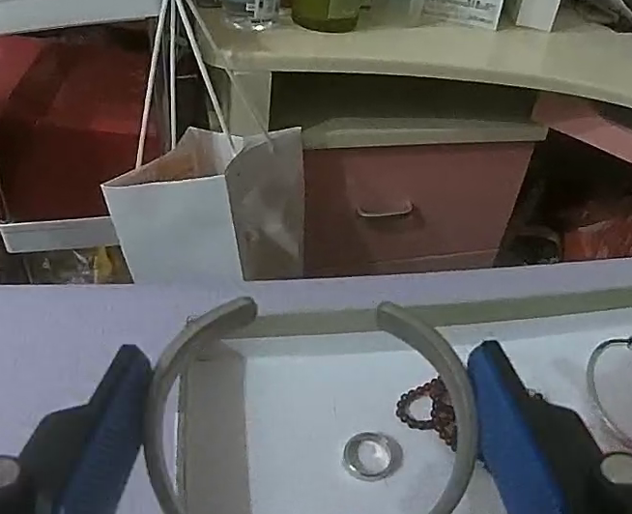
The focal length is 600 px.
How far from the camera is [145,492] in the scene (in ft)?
0.73

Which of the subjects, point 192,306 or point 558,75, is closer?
point 192,306

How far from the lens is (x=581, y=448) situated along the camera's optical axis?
82 mm

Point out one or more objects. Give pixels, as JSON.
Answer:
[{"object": "silver ring", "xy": [372, 455]}]

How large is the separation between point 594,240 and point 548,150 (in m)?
0.18

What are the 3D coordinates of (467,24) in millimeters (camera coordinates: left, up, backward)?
(-179, 270, -644)

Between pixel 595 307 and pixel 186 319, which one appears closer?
pixel 186 319

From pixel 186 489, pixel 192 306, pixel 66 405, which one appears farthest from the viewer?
pixel 192 306

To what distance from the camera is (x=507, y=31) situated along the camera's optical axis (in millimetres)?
651

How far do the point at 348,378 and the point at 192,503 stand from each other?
0.306 ft

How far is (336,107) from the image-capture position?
0.64m

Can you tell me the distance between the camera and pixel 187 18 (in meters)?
0.47

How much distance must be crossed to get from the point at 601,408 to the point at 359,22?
1.579 ft

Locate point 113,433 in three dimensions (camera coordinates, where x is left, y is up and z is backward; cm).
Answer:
(3.4, -3.1, -9.5)

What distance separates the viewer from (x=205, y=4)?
0.57m

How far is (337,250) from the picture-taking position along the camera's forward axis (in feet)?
2.43

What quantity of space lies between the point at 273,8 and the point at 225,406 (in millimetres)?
431

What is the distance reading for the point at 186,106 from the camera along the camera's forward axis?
1.806ft
